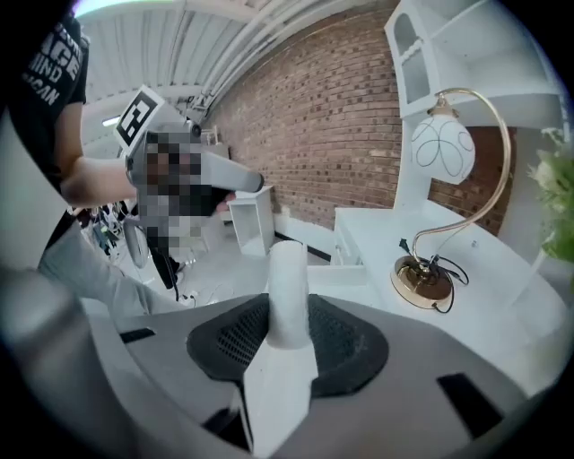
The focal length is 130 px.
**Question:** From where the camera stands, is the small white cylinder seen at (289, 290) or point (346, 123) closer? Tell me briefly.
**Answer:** The small white cylinder seen at (289, 290) is closest.

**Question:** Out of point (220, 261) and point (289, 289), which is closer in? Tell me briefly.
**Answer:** Point (289, 289), by the look of it.

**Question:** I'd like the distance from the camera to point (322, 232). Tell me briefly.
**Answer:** That's 58.0 in.

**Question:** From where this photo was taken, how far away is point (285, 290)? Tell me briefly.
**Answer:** It's 4.3 in away.

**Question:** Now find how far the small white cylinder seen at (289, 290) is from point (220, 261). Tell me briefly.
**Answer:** Looks like 68.1 in.

